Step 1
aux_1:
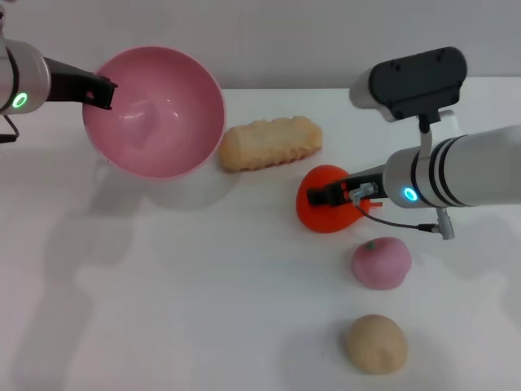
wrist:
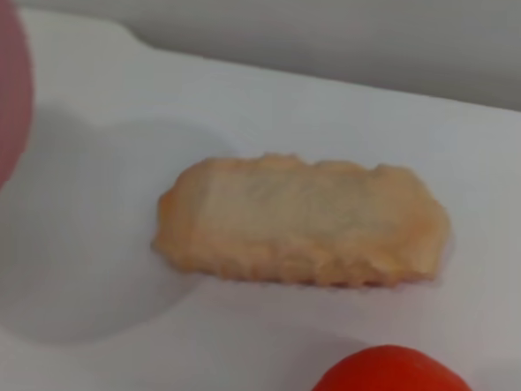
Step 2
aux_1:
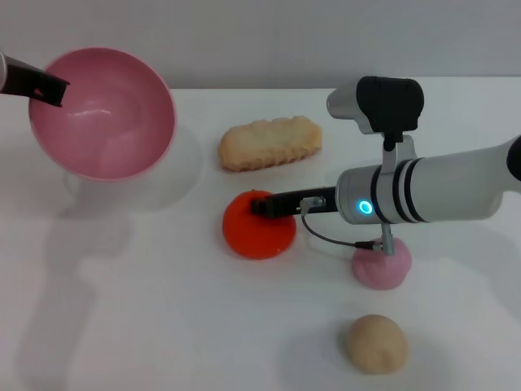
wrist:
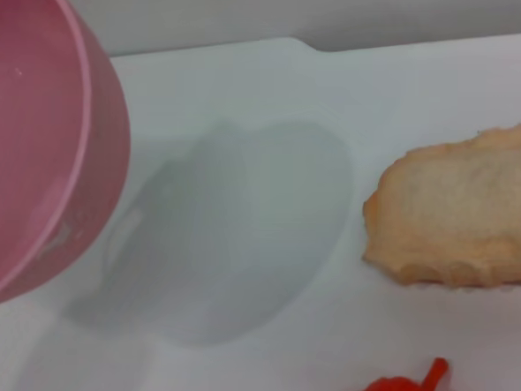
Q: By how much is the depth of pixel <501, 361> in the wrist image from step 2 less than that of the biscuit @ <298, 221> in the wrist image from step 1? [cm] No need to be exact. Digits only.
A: 5
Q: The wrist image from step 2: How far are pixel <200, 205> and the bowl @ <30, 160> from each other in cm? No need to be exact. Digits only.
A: 12
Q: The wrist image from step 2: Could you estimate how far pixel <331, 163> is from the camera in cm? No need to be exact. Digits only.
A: 33
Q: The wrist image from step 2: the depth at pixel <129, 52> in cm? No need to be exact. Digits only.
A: 56
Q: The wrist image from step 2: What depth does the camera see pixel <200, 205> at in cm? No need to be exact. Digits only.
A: 36
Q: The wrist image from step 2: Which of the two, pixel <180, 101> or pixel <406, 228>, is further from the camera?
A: pixel <180, 101>
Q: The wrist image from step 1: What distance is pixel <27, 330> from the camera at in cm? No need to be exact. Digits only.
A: 28
